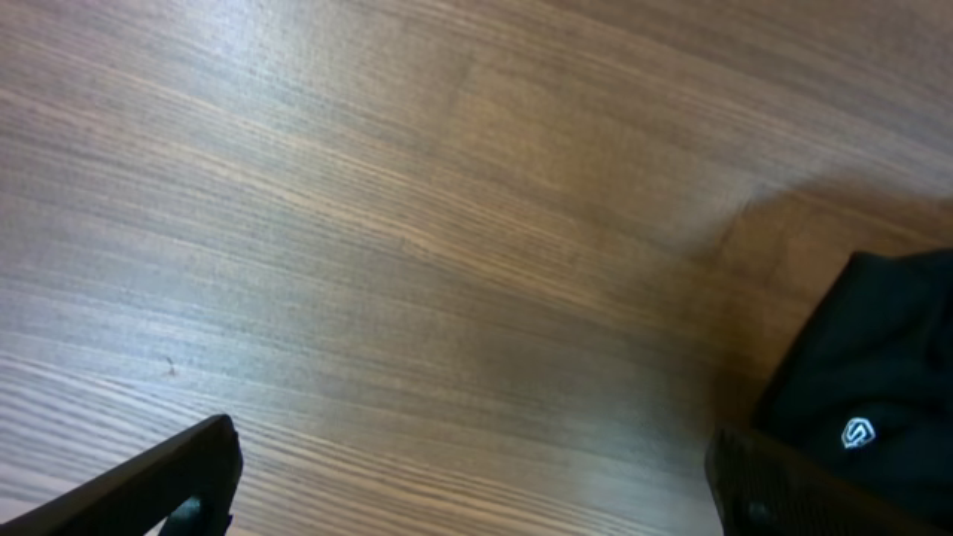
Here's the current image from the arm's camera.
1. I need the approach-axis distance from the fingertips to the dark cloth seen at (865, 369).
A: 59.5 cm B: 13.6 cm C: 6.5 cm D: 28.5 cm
B
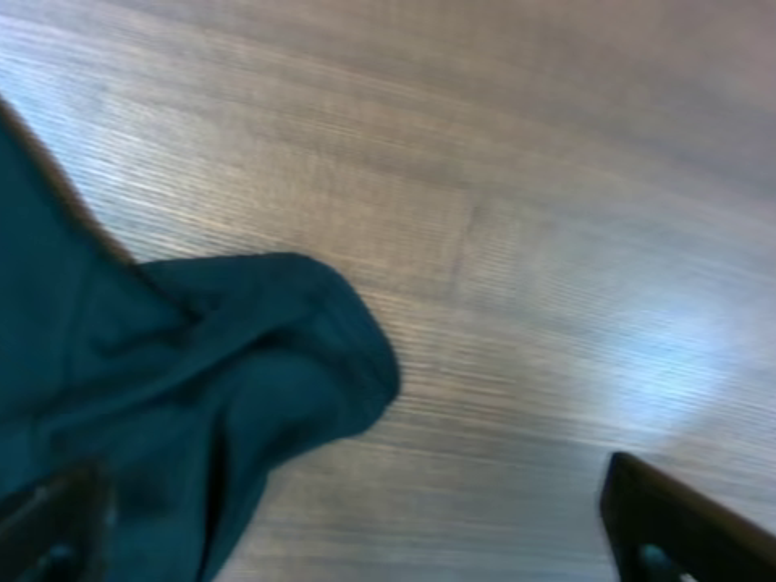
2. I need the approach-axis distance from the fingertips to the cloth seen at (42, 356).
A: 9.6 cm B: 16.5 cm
A
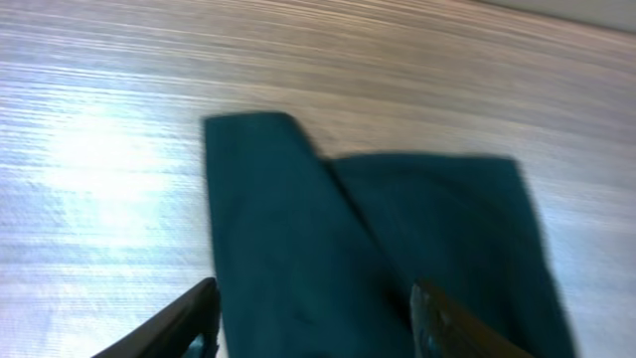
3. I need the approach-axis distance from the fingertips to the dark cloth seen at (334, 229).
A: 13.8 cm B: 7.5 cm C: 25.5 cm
A
